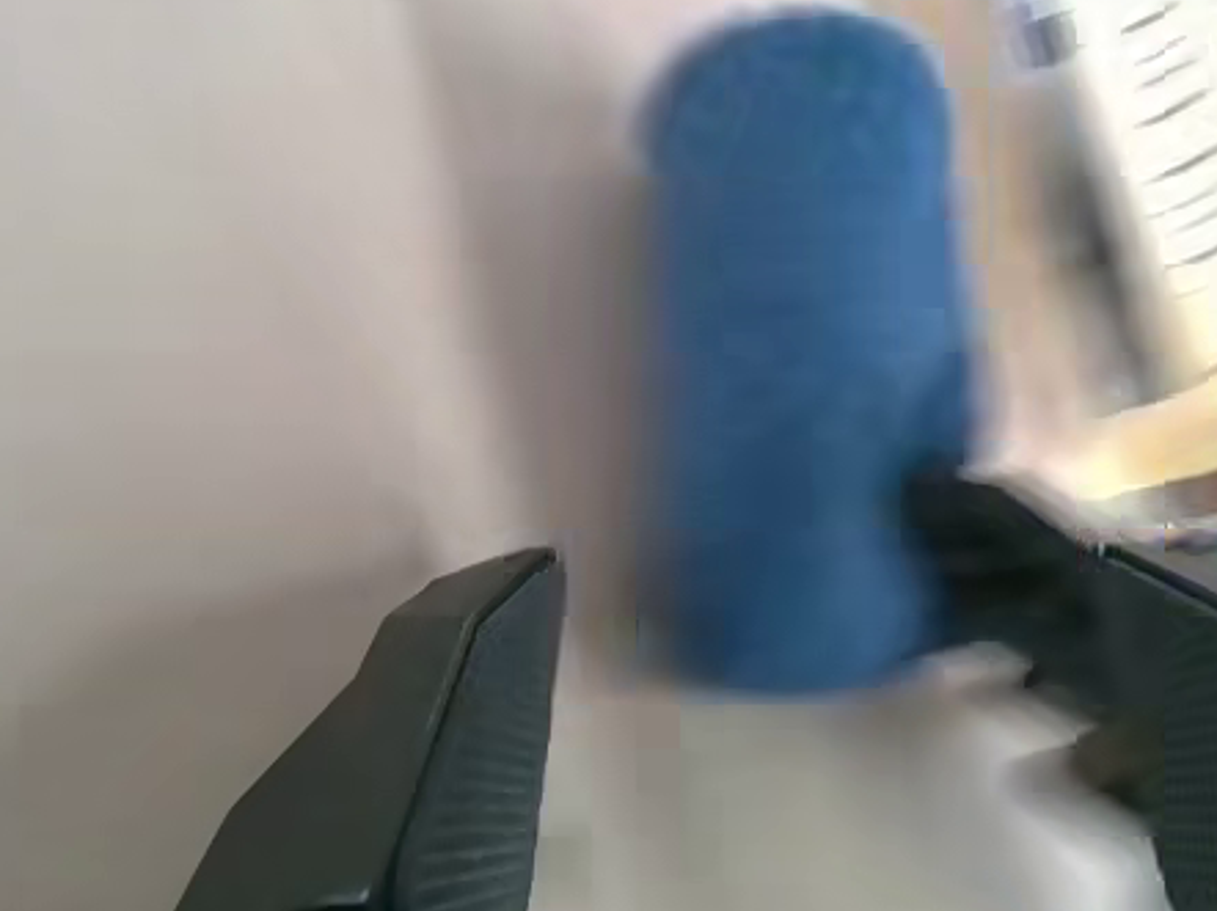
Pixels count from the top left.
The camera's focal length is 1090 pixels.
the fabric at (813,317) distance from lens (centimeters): 14.7
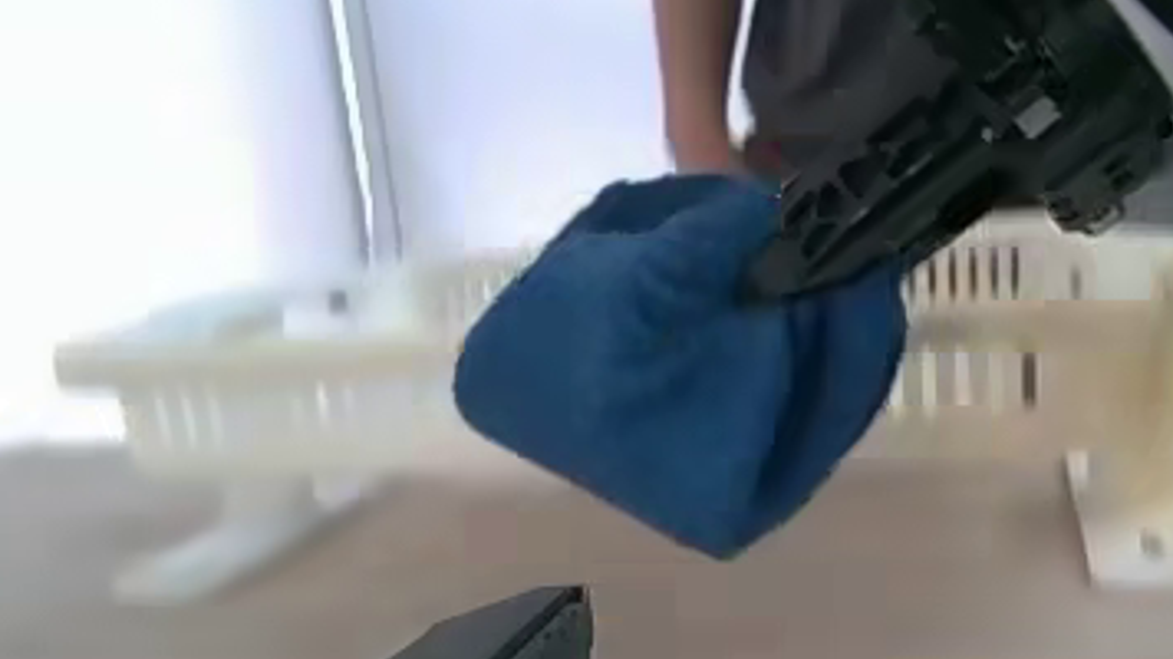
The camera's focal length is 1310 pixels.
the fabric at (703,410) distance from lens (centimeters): 30.7
